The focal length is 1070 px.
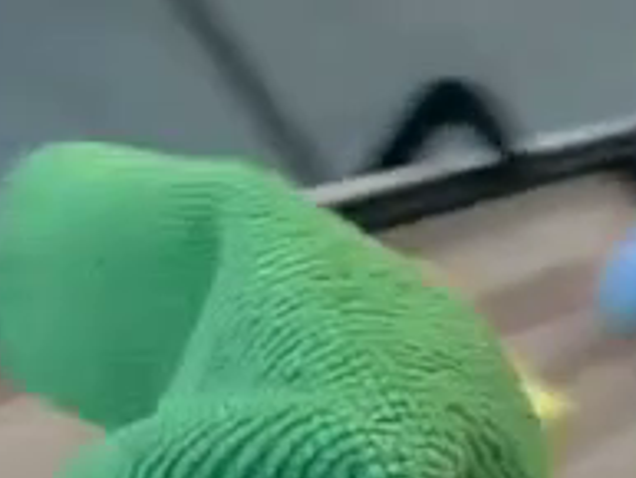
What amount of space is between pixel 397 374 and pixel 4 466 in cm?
41.8

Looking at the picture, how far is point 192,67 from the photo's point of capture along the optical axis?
2088 mm

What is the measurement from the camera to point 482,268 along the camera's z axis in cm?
71.1

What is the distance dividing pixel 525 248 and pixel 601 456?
6.37 inches

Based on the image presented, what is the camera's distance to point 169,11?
85.76 inches

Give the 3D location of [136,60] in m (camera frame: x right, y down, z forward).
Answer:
(-0.338, -0.326, 2.042)

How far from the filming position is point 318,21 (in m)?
2.356

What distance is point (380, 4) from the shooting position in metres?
2.503

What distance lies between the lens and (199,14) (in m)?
2.209

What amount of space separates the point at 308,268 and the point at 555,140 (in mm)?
715

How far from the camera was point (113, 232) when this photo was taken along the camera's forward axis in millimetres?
149

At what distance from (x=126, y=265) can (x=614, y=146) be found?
2.442 ft

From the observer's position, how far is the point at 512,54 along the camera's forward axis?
8.489ft

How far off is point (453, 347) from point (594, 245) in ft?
2.255

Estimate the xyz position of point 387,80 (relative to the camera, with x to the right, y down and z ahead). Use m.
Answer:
(0.146, -0.329, 2.314)

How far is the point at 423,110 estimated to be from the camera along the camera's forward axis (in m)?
0.783

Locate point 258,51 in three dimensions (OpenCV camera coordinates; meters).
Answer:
(-0.120, -0.373, 2.212)
